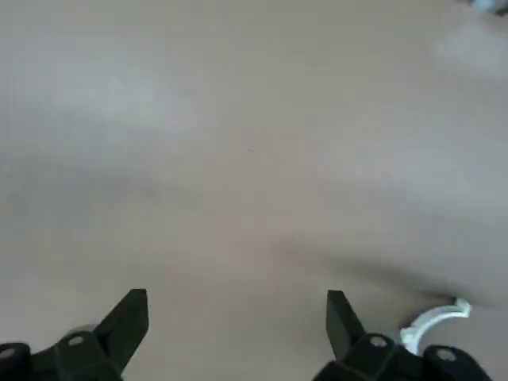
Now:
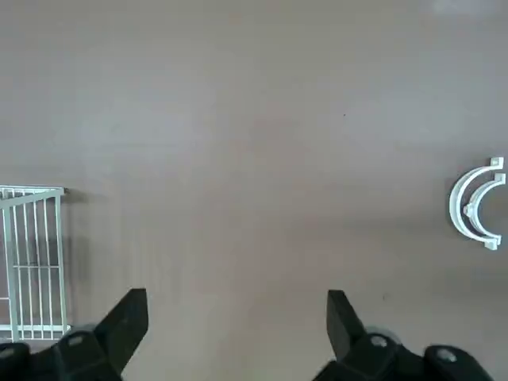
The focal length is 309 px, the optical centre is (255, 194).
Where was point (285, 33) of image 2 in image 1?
[226, 31]
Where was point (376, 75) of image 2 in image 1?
[336, 123]
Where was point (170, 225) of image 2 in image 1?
[18, 240]
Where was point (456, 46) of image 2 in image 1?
[458, 114]
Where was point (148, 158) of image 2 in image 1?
[8, 147]
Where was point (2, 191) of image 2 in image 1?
out of view
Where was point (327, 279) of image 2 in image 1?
[203, 365]
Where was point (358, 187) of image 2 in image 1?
[272, 263]
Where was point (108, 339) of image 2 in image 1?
on the gripper
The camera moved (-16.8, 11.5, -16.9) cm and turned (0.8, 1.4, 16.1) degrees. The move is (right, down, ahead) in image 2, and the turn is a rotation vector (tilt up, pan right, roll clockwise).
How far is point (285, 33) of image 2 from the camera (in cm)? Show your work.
In image 1: (226, 31)
Lens distortion: small
Corrected for the turn = (226, 31) rotated by (-0.8, -1.4, -16.1) degrees = (175, 51)
Disparity in x = 175 - 285 = -110 px
Pixels from centre = 175 - 255 = -80 px
Depth = (focal length × move right - pixels from centre × move ahead) / disparity = (309 × (-16.8) - (-80) × (-16.9)) / (-110) = (-5191.2 - 1352) / (-110) = -6543.2 / (-110) = 59.5 cm
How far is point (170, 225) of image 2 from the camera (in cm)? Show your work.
In image 1: (18, 240)
Lens distortion: small
Corrected for the turn = (18, 240) rotated by (-0.8, -1.4, -16.1) degrees = (28, 312)
Disparity in x = 28 - 170 = -142 px
Pixels from centre = 28 - 255 = -227 px
Depth = (focal length × move right - pixels from centre × move ahead) / disparity = (309 × (-16.8) - (-227) × (-16.9)) / (-142) = (-5191.2 - 3836.3) / (-142) = -9027.5 / (-142) = 63.6 cm
